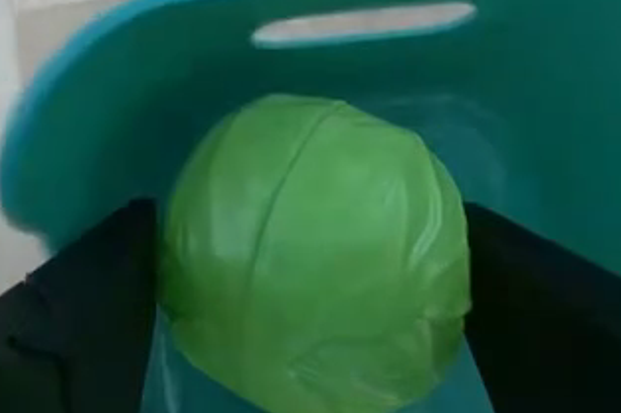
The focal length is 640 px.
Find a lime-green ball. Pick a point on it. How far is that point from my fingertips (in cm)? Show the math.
Where the fingertips would meet: pixel (319, 238), depth: about 11.0 cm
Lime-green ball: pixel (315, 259), depth: about 8.5 cm
Ahead = object depth - fingertip depth = 8.5 - 11.0 = -2.5 cm
Right of the fingertips: about -0.3 cm
Down from the fingertips: about -0.1 cm
Distance = sqrt(ahead^2 + right^2 + down^2) = sqrt((-2.5)^2 + (-0.3)^2 + (-0.1)^2) = 2.5 cm
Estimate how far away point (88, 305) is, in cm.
7.0
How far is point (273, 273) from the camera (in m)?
0.085
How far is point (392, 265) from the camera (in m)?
0.085
